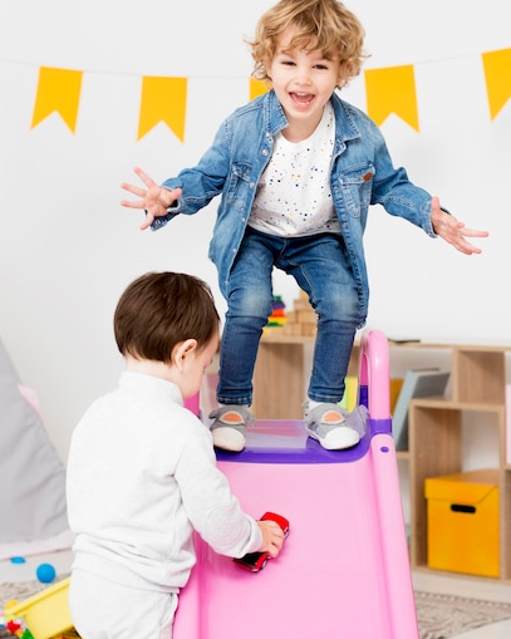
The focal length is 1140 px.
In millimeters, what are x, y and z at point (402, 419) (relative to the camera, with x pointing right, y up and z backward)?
(400, -274, -3108)

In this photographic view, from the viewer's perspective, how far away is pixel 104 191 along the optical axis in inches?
151

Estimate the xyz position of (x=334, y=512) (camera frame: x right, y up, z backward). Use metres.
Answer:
(0.11, -0.27, -1.62)

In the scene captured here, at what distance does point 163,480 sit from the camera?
4.57 feet

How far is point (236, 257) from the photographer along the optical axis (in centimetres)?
180

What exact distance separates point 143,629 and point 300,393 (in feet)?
6.53

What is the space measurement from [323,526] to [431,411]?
1.53m

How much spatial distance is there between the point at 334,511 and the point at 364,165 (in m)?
0.55

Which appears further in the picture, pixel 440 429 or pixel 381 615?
pixel 440 429

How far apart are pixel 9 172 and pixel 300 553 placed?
107 inches

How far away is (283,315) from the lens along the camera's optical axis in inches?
129

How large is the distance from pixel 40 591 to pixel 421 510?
3.54 ft

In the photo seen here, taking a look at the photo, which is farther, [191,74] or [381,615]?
[191,74]

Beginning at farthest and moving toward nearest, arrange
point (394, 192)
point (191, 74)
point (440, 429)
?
1. point (191, 74)
2. point (440, 429)
3. point (394, 192)

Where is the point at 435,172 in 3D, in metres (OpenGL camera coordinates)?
(0.51, 0.42, -3.22)

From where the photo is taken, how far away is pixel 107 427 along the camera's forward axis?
142 cm

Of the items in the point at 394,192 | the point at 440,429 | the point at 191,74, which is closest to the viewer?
the point at 394,192

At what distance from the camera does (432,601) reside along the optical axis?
265cm

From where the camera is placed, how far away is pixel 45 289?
3957mm

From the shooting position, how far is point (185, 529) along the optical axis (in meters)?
1.42

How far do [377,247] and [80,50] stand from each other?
4.17 ft

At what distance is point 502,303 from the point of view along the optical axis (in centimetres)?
315

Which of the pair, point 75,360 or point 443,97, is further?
point 75,360
